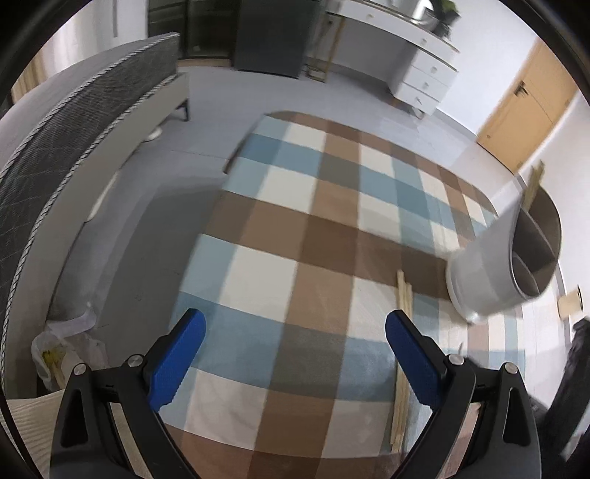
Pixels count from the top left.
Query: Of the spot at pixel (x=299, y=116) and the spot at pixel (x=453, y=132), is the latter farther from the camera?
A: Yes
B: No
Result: A
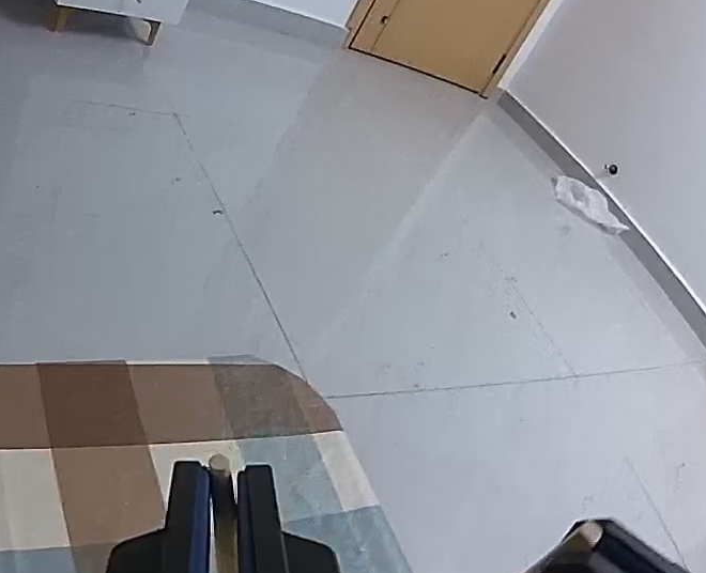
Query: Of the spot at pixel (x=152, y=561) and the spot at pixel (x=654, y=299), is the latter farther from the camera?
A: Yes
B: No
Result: A
